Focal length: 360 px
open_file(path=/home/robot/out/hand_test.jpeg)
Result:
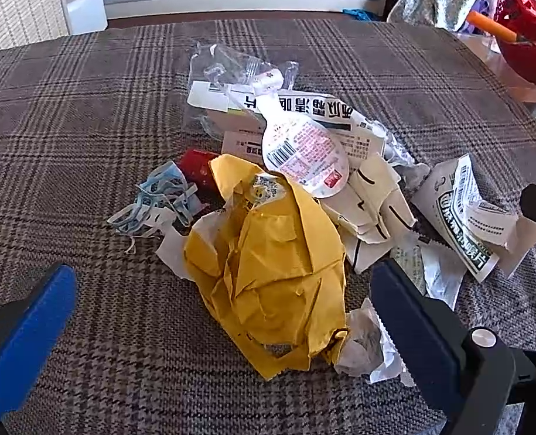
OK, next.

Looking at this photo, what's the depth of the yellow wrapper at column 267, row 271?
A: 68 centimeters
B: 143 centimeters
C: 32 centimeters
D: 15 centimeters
D

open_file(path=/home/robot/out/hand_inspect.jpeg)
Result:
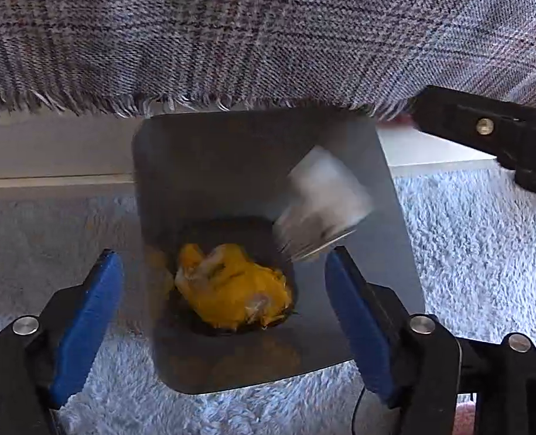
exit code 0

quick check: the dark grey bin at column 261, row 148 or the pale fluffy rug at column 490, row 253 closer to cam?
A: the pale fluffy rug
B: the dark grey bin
B

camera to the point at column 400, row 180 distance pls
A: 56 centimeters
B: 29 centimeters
A

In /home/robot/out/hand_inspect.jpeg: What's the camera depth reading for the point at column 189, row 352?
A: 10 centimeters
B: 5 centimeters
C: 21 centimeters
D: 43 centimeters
C

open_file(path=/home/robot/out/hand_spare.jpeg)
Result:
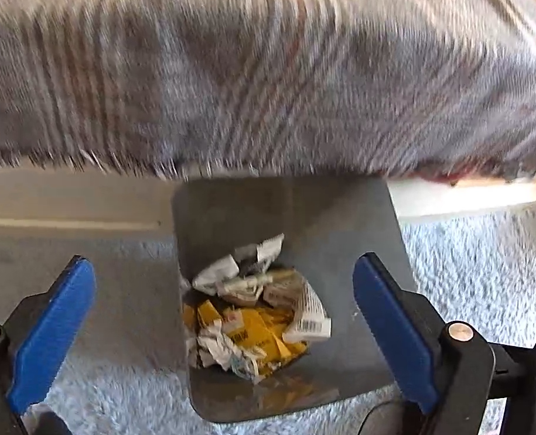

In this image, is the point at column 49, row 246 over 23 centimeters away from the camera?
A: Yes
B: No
A

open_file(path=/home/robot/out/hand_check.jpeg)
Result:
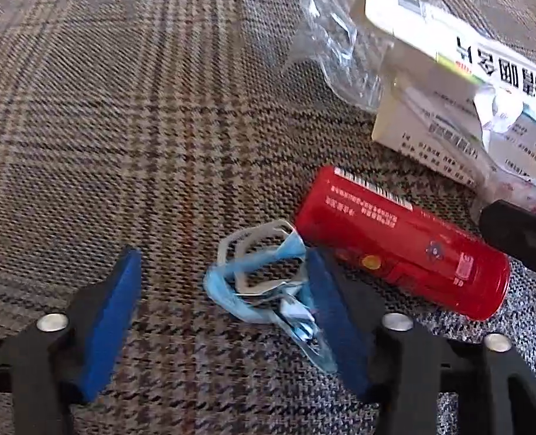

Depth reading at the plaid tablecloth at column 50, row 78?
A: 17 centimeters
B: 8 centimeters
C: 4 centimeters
A

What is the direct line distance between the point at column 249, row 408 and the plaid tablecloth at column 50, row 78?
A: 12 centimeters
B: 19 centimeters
B

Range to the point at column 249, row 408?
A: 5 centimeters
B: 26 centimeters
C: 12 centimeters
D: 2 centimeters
C

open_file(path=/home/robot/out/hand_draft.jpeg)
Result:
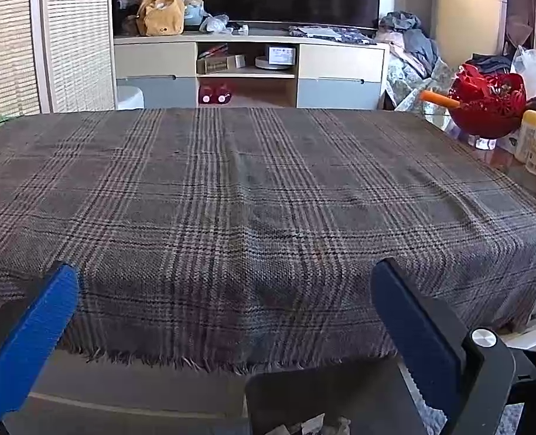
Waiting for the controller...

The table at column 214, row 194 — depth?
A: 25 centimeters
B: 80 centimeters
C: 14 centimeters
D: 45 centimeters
D

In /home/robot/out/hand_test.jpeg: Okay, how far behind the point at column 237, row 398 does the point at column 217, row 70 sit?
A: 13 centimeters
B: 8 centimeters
B

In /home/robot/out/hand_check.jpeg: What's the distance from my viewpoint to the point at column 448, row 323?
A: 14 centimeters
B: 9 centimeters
A

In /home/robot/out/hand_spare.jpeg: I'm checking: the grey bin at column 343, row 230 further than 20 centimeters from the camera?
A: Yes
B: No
A

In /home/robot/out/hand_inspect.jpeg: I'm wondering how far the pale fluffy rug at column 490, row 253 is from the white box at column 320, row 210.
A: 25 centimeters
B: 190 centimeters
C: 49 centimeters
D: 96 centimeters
C

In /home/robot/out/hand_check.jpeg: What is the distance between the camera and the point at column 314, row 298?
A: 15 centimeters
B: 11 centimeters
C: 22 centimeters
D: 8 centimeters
B

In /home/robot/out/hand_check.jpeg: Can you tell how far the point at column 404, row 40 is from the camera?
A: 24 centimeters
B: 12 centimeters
B

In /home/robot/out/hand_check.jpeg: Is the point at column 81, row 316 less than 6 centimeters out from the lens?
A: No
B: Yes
A

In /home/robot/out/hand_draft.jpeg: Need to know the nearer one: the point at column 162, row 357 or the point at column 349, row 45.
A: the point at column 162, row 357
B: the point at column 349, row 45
A

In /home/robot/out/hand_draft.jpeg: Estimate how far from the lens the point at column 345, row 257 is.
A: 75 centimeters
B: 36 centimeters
B

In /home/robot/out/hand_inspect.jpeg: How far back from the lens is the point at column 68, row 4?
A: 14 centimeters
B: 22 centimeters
A

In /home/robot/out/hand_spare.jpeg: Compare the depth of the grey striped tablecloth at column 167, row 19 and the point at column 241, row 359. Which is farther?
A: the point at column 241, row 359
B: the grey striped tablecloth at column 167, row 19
A

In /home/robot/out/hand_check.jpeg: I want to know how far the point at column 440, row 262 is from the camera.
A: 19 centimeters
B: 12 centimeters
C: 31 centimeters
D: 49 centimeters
B

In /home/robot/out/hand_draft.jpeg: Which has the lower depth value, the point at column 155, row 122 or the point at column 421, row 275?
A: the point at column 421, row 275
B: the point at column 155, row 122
A

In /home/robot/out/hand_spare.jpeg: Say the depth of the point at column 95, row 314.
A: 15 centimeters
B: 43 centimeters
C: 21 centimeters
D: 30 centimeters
B

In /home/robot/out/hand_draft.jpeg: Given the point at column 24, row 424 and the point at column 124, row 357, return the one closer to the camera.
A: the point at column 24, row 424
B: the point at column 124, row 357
B

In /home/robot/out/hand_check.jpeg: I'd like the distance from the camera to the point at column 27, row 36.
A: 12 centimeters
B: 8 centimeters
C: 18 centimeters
C

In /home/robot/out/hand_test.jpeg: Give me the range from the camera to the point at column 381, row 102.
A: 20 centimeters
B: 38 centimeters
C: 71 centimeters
B

